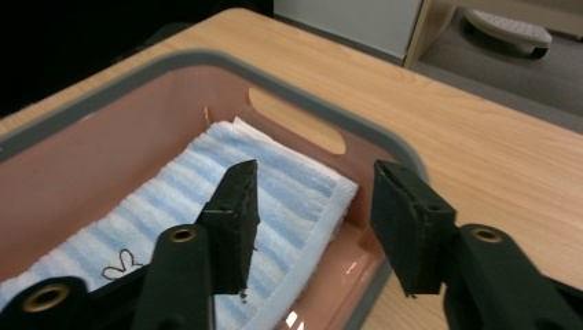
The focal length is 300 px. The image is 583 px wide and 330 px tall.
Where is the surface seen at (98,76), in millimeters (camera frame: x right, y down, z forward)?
(-221, -103, 341)

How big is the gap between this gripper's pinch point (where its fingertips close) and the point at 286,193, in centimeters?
8.6

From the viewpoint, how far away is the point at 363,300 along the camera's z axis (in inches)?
4.16

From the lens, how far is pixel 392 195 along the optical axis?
87 mm

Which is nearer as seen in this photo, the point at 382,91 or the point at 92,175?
the point at 92,175

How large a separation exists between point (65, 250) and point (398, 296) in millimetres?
221

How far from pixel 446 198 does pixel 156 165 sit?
232 millimetres

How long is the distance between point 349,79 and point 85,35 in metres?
1.298

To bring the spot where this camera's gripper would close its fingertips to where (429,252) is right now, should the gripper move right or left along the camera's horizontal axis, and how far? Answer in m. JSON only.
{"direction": "right", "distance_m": 0.025}

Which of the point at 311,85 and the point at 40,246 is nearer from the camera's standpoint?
the point at 40,246

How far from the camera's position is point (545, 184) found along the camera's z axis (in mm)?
241

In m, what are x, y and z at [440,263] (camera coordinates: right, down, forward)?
(0.037, 0.024, 0.074)

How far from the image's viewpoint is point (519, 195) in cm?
23.4

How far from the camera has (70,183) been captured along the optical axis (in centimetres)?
19.2

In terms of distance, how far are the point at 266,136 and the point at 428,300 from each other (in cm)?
15.1

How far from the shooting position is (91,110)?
182mm

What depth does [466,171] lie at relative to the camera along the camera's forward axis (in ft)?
0.822

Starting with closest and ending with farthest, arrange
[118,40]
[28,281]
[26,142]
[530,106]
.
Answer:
1. [26,142]
2. [28,281]
3. [530,106]
4. [118,40]

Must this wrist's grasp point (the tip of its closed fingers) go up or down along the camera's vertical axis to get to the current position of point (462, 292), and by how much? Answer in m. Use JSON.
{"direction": "down", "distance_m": 0.020}

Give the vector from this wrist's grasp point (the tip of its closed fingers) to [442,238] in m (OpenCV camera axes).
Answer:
(0.028, 0.009, -0.041)

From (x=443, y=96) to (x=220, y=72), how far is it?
0.235 m

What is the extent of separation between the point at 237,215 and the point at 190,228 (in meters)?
0.012

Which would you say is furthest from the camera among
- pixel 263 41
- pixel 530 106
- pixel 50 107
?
pixel 530 106

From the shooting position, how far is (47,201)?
0.186m

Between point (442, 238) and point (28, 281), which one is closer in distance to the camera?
point (442, 238)

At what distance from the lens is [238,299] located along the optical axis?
0.557 feet

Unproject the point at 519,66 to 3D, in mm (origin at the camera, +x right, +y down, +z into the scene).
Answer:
(1035, -448, 1337)
